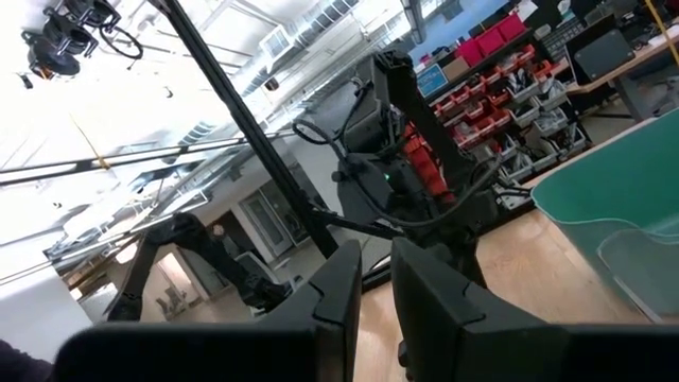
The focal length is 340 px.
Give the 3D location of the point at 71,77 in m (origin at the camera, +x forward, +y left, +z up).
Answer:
(2.768, 2.201, 0.935)

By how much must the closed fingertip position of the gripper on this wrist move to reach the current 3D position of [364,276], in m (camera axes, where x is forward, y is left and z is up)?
(0.748, -0.049, -0.192)

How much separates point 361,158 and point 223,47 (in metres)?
3.885

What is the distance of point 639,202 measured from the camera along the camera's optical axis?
432mm

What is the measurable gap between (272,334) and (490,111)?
245.6 centimetres

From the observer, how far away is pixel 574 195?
17.63 inches

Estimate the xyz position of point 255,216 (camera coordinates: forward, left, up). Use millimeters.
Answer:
(5083, 1270, -366)

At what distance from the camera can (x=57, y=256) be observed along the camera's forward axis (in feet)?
15.029

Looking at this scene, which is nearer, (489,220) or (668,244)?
(668,244)

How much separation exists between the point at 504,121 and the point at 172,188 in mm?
4503

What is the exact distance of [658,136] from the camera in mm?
415

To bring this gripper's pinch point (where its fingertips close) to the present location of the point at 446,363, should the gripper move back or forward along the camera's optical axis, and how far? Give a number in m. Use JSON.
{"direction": "back", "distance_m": 0.045}

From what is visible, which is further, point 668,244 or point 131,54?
point 131,54

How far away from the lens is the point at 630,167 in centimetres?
42.9

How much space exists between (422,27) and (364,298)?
4.769 meters

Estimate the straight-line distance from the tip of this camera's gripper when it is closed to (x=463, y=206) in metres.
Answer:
0.315

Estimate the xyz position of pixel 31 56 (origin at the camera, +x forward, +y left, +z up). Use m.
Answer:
(2.404, 2.195, 0.961)

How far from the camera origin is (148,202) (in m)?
4.898

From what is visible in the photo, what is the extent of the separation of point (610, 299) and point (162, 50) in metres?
3.691

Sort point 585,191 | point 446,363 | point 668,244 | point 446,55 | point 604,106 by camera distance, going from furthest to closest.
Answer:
point 604,106
point 446,55
point 585,191
point 668,244
point 446,363

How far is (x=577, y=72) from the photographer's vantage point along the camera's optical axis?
195.4cm

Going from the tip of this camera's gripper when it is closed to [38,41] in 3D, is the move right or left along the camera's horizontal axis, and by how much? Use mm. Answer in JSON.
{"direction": "left", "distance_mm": 2120}

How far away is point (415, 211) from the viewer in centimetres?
41.0

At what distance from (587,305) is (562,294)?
38mm

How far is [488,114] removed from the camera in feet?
7.325

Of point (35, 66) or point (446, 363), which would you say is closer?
point (446, 363)

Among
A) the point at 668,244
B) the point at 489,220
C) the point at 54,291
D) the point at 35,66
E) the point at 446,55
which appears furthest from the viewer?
the point at 54,291
